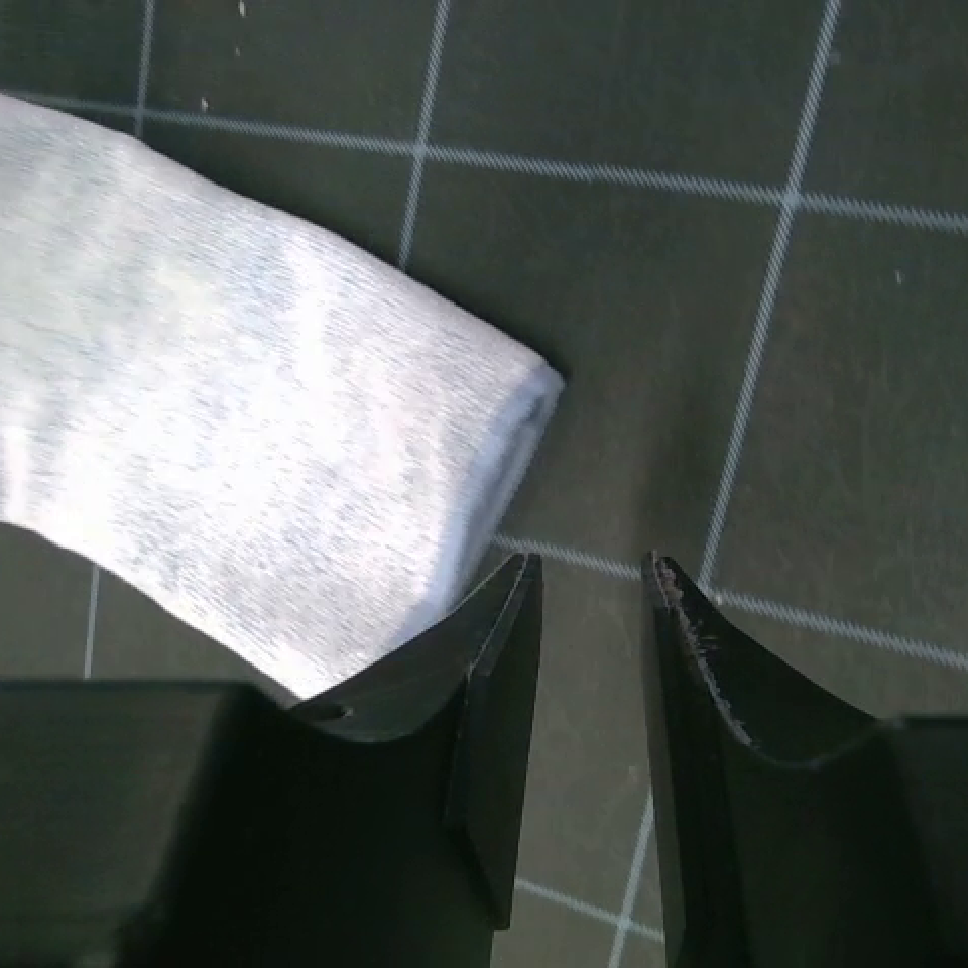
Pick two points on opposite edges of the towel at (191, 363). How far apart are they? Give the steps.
Real span ≈ 12.5 cm
Endpoints: (87, 558), (275, 210)
Apparent span = √((275 − 87)² + (558 − 210)²) = 396 px
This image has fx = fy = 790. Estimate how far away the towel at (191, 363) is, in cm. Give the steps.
Distance from the camera = focal length × real span / apparent span = 790 × 12.5 / 396 = 24.9 cm
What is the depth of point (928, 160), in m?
0.196
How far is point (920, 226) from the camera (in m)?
0.198
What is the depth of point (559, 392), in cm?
22.6
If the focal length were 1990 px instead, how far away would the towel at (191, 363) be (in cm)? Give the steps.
Distance from the camera = focal length × real span / apparent span = 1990 × 12.5 / 396 = 62.8 cm
